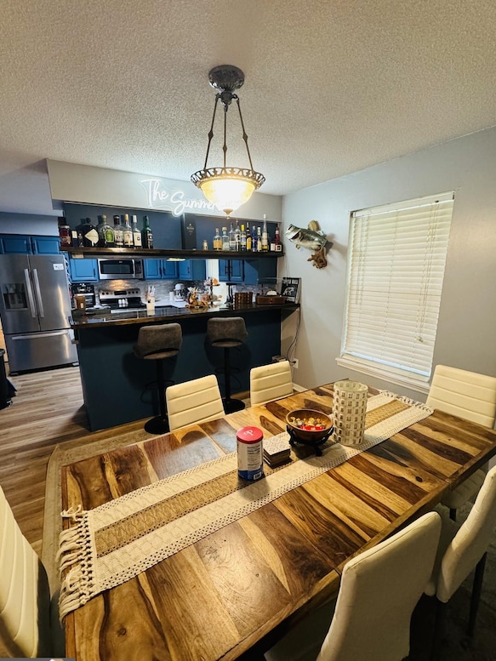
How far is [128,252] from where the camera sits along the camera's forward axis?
9.36 feet

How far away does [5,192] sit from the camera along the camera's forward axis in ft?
11.4

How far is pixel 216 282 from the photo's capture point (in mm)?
3834

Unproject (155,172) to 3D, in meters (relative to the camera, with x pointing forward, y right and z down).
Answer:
(2.85, -0.91, -1.55)

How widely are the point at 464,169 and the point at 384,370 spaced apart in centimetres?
173

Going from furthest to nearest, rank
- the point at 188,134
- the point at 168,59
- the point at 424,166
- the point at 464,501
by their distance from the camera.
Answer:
the point at 424,166 > the point at 188,134 > the point at 464,501 > the point at 168,59

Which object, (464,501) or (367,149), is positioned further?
(367,149)

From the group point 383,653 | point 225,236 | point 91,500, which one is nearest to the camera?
point 383,653

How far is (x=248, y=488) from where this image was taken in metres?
1.12

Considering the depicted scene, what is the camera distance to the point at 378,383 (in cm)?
297

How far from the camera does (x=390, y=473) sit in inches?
48.2

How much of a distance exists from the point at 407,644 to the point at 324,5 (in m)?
2.17

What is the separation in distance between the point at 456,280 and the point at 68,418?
3.93m

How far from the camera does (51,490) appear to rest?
2.12 metres

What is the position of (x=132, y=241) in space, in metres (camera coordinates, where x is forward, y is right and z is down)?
(2.88, -1.15, -0.89)

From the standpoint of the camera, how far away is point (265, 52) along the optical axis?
4.26ft

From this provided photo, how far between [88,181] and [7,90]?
46.9 inches

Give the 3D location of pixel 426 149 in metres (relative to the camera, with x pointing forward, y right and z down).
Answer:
(2.39, 1.42, -1.44)

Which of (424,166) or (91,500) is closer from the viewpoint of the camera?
(91,500)

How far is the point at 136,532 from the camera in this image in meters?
0.93

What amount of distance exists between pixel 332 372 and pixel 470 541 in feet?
8.01

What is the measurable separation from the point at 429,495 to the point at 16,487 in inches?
105

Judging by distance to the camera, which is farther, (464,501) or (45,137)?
(45,137)
